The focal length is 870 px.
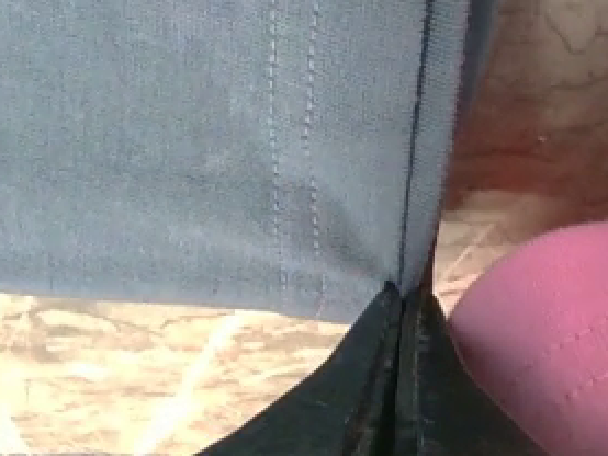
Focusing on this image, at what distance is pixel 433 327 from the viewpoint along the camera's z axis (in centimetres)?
12.4

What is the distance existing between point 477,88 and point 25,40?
2.90 inches

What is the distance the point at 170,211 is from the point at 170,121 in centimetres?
2.1

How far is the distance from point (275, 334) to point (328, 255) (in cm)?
4.2

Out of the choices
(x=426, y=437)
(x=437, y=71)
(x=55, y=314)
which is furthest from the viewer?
(x=55, y=314)

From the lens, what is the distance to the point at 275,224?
6.53 inches

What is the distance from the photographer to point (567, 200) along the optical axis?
0.163 m

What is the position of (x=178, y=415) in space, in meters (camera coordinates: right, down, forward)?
(-0.032, 0.049, 0.234)

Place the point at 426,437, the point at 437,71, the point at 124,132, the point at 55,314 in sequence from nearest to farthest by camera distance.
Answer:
the point at 426,437, the point at 437,71, the point at 124,132, the point at 55,314

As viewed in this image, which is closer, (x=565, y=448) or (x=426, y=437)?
(x=426, y=437)

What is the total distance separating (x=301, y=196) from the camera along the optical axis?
16.0 cm

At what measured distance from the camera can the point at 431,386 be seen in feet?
0.326

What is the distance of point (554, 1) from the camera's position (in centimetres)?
13.1

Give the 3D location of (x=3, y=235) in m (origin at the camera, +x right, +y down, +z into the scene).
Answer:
(-0.058, 0.001, 0.178)

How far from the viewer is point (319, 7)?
133 mm

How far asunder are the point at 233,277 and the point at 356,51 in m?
0.060

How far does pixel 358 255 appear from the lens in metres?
0.167

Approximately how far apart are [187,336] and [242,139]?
69 mm

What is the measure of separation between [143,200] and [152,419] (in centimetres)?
9.0

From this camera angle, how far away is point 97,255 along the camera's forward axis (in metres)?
0.179

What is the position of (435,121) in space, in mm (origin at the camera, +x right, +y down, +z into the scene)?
(22, -18, 142)

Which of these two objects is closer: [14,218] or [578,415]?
[578,415]

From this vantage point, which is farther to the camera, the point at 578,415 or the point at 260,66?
the point at 260,66
